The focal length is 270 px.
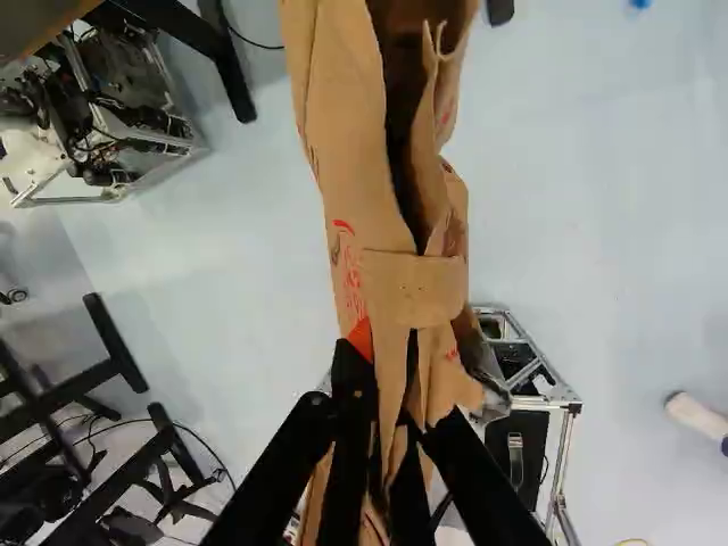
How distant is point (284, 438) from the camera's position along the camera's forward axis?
0.105 m

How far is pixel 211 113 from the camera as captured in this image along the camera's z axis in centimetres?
102.4

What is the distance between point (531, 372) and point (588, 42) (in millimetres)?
988

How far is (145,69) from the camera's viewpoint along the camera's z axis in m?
0.862

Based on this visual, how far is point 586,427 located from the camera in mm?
1138

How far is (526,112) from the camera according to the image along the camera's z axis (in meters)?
0.865

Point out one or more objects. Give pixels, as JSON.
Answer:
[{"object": "folded brown paper band", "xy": [412, 290]}]

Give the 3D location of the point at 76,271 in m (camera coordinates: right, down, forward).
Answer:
(-1.545, -0.067, 1.369)

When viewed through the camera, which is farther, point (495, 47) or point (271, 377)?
point (271, 377)

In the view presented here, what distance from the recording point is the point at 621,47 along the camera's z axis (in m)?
0.773

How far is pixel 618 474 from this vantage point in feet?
3.878

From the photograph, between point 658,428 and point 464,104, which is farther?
point 658,428

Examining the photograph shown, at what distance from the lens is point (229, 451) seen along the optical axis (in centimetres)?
155.6

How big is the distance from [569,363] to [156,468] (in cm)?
230.2

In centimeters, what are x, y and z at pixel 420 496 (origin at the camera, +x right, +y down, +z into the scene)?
(1.5, 6.9, 8.7)

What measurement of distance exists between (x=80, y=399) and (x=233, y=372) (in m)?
1.101

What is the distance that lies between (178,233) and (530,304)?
59.76 inches

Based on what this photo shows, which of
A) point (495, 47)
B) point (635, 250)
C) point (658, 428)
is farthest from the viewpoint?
point (658, 428)
